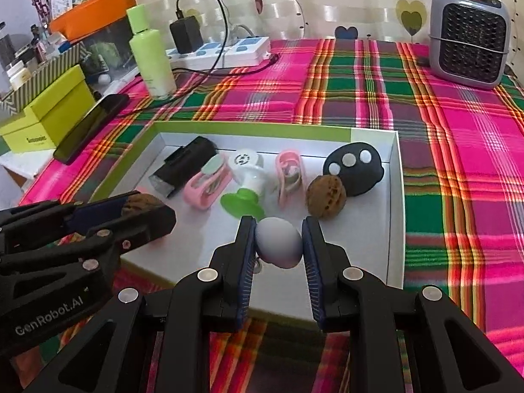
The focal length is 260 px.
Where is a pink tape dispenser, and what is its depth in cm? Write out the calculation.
Location: (205, 187)
Edges: (190, 204), (226, 161)
Size in the image = √((226 - 190)² + (204 - 161)²) = 56 px
Real size ≈ 4.6 cm
Distance = focal length · real size / size in the image = 260 · 4.6 / 56 = 21.4 cm
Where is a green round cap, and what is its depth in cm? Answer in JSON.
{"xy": [137, 15], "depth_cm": 29.2}
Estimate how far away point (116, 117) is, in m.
0.364
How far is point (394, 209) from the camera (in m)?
0.165
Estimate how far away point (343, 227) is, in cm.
17.7
